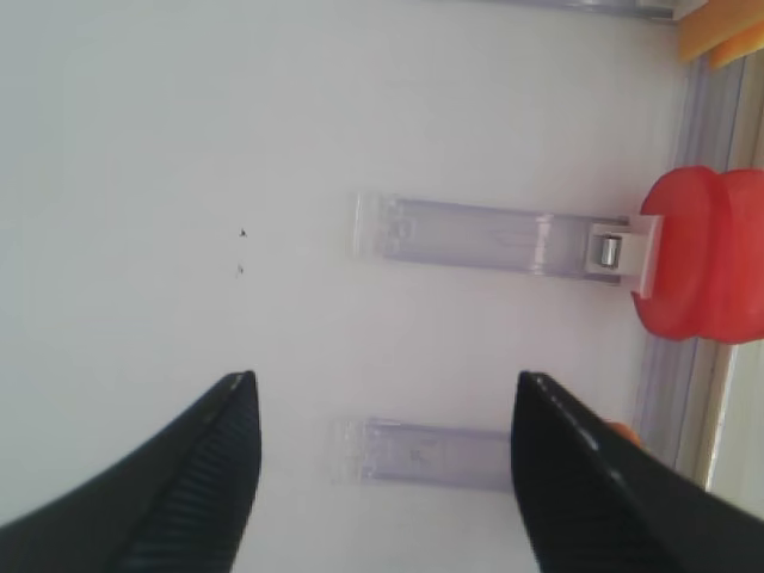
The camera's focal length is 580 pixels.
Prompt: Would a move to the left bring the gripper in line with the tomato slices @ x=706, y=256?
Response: no

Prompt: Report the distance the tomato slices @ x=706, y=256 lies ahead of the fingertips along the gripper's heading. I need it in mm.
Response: I'd say 119 millimetres.

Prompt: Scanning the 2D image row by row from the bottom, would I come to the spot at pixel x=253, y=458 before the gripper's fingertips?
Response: Yes.

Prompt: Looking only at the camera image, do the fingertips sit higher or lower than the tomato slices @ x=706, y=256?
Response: The fingertips are lower in the camera image.

